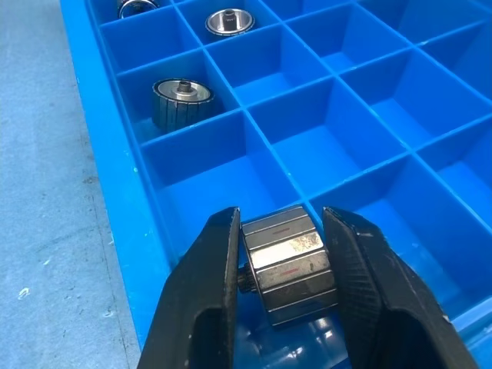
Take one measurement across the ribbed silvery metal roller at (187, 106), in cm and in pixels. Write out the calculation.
Physical size ≈ 2.9 cm
Edge pixels: (154, 106), (213, 106)
Apparent size = 213 − 154 = 59 px
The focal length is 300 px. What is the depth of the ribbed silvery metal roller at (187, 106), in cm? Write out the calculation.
Distance = focal length × physical size / apparent size = 300 × 2.9 / 59 = 14.7 cm
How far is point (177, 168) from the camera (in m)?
0.144
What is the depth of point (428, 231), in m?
0.127
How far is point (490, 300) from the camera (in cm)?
8.2
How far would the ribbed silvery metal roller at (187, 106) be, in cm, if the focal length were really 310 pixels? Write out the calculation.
Distance = focal length × physical size / apparent size = 310 × 2.9 / 59 = 15.2 cm
